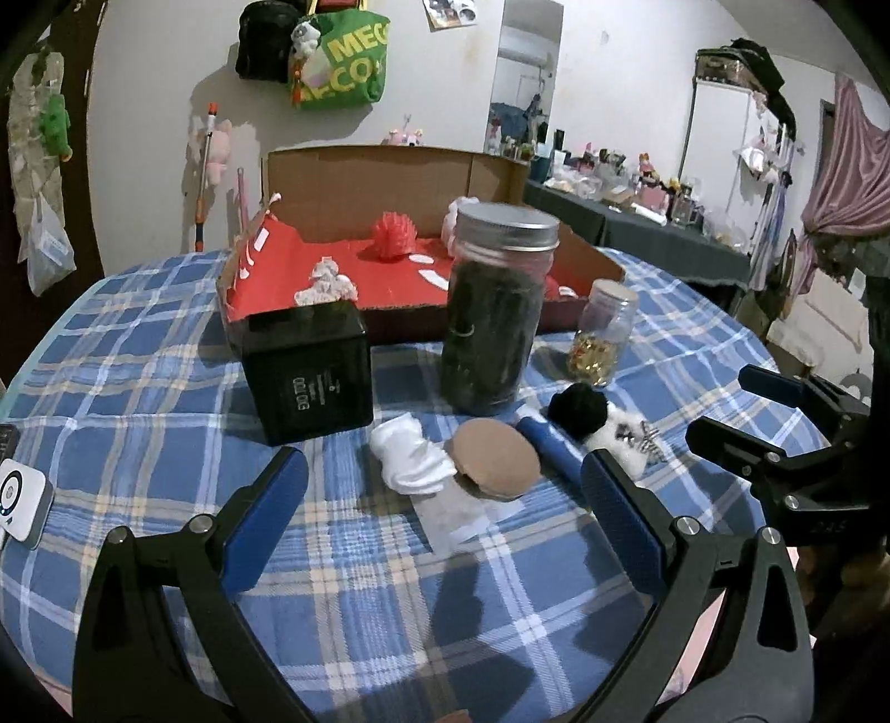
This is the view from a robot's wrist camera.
1. If this photo were flipped top to bottom, would the blue packet at [548, 445] appear to the left or right of the white cloth wad?
right
2. In a re-render with exponential distance fog, which would show weaker contrast, the red pom or the blue packet at [548, 445]?
the red pom
3. If someone denied that the blue packet at [548, 445] is farther from the camera than the red pom, would they be right or wrong?
right
4. Would the blue packet at [548, 445] have to shift right in the image to move horizontally toward the white cloth wad?
no
